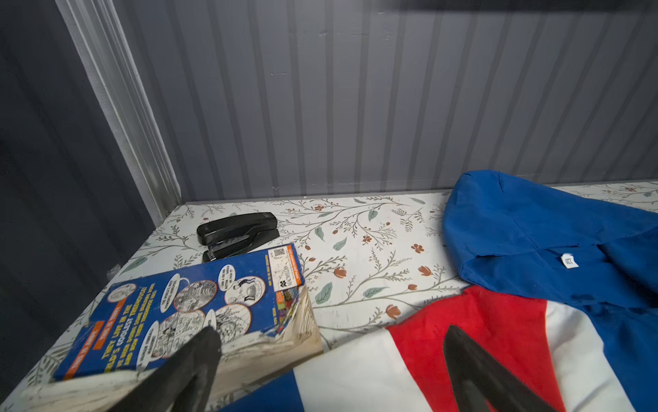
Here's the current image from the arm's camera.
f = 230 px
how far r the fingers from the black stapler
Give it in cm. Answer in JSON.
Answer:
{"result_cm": 23.6}
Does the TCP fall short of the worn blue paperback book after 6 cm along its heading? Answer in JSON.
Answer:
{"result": true}
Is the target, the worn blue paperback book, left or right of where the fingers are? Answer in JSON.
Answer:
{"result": "left"}
